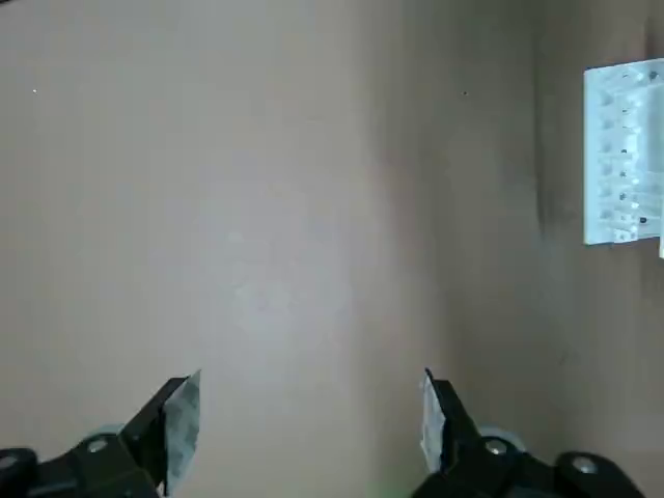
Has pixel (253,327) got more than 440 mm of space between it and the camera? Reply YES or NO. YES
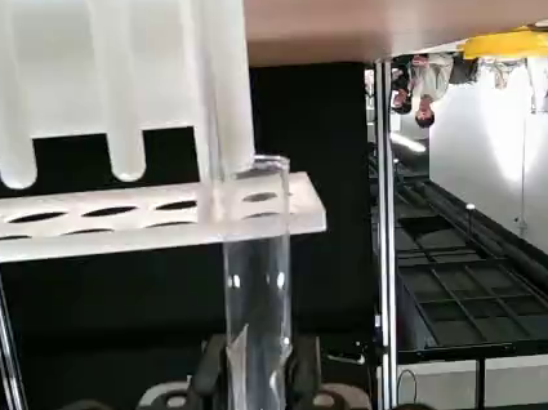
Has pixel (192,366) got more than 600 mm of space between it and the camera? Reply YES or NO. YES
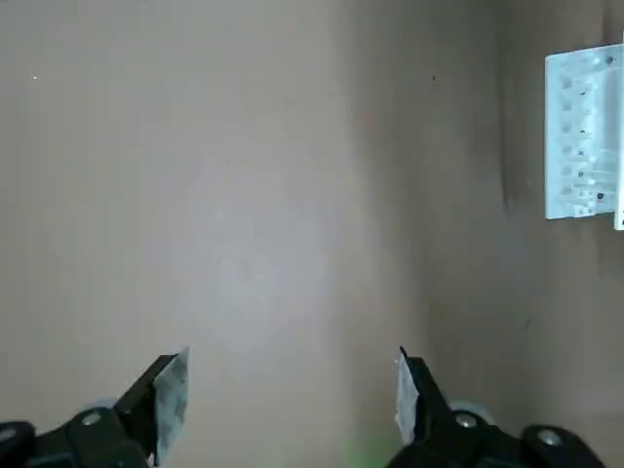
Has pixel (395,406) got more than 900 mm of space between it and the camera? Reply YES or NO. NO
